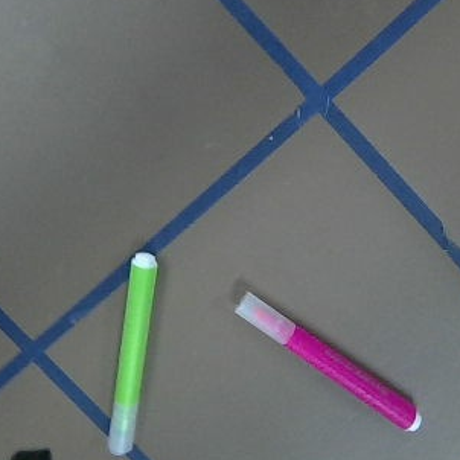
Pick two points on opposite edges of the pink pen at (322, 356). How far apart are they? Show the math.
Real size ≈ 13.0 cm
Endpoints: (242, 300), (419, 424)
Apparent size = sqrt((419 - 242)^2 + (424 - 300)^2) = 216 px
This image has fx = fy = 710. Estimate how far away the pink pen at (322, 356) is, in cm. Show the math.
Distance = focal length * real size / apparent size = 710 * 13.0 / 216 = 42.7 cm
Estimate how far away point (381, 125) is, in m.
0.398
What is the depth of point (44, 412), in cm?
45.3
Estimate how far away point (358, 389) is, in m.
0.421
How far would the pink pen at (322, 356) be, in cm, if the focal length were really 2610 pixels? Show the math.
Distance = focal length * real size / apparent size = 2610 * 13.0 / 216 = 157.1 cm
